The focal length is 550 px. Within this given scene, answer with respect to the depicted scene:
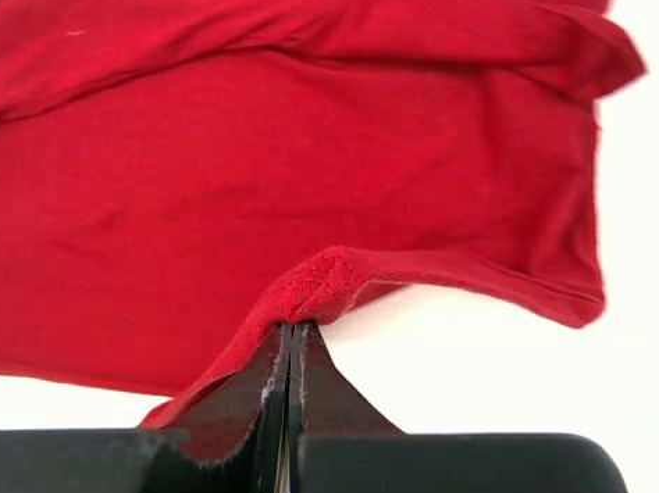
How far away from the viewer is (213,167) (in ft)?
1.249

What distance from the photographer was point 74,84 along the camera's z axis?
401 millimetres

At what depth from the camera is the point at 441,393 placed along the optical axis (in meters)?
0.337

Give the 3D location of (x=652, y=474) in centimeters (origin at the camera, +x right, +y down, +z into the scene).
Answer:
(18.4, 12.9, 31.0)

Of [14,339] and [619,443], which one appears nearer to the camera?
[619,443]

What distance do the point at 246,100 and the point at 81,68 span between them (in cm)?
13.0

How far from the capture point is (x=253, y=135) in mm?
377

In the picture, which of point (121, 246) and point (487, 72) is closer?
point (487, 72)

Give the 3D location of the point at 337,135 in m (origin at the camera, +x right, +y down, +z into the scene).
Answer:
(0.005, -0.073, 0.366)

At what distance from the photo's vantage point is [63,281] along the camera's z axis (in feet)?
1.284

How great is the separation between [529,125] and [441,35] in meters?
0.076

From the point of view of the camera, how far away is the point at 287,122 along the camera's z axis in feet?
1.227

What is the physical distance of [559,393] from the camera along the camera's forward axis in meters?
0.325

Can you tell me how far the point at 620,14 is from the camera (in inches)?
13.65

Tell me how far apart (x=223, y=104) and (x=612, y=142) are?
253 millimetres

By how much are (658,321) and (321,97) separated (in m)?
0.248

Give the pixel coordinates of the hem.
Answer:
(327, 271)
